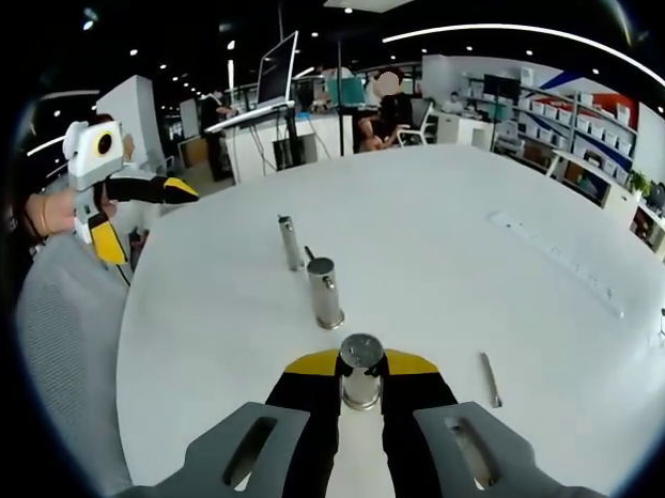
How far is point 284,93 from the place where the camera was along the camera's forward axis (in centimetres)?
54.9

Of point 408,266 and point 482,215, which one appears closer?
point 408,266

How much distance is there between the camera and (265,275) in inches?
10.05

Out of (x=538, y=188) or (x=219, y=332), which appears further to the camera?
(x=538, y=188)

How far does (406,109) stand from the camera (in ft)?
6.47

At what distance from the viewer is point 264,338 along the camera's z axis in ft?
0.62

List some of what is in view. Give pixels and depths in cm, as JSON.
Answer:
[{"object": "loose cotter pin", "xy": [489, 378], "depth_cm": 12.8}]

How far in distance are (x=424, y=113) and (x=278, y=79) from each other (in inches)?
78.67

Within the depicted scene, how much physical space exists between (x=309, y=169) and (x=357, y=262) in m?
0.38

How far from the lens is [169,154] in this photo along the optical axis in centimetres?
342.1

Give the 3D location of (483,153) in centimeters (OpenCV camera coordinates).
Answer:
(59.8, -39.0, 70.5)

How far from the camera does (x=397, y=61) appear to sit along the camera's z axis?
11.948ft

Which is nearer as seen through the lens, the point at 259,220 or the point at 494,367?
the point at 494,367

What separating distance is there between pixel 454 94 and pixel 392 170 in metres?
5.35

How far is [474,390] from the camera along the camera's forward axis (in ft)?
0.41

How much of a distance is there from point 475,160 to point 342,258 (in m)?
0.64

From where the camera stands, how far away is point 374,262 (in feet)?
0.84

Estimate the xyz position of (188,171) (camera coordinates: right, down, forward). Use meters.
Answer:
(-3.147, -1.665, 4.008)
